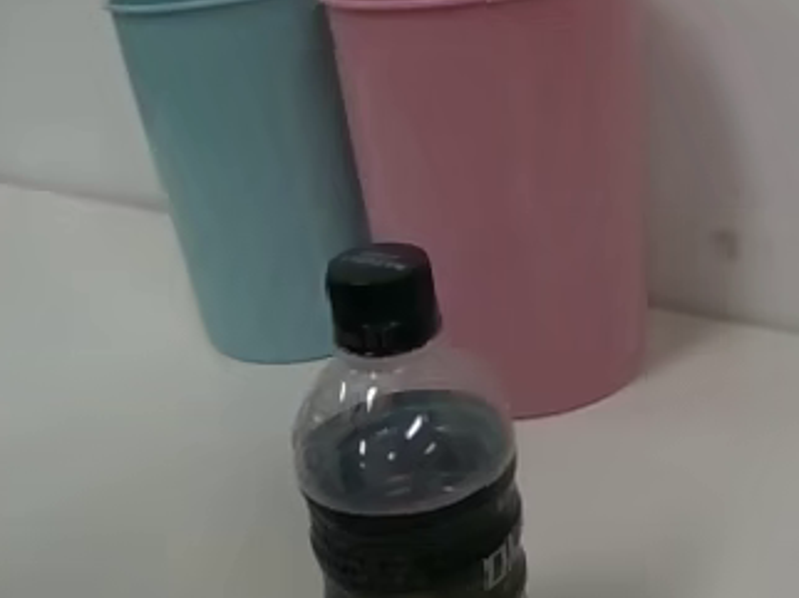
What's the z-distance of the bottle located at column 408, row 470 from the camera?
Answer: Approx. 10.9 inches
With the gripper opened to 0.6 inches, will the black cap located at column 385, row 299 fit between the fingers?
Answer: No
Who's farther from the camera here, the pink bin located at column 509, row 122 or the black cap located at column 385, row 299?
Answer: The pink bin
